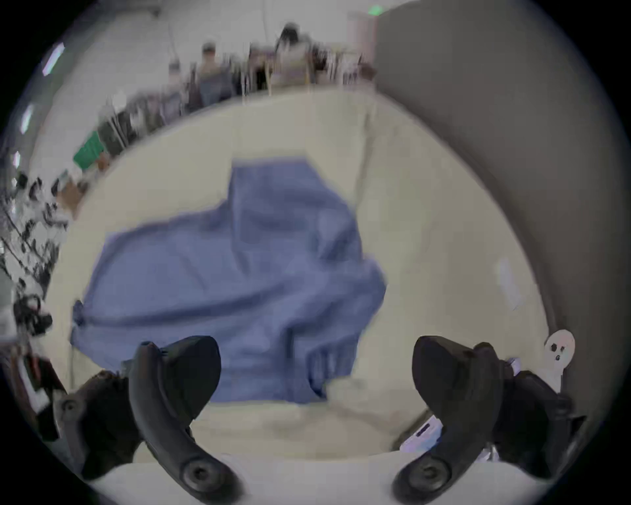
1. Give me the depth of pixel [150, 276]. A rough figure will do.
I'd estimate 26 cm.
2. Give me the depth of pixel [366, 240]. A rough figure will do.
I'd estimate 27 cm.
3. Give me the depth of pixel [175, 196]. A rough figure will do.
I'd estimate 39 cm.
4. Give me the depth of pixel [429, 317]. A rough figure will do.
I'd estimate 21 cm.
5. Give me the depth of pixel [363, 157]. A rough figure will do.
I'd estimate 38 cm.
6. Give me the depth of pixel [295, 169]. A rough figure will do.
I'd estimate 37 cm.
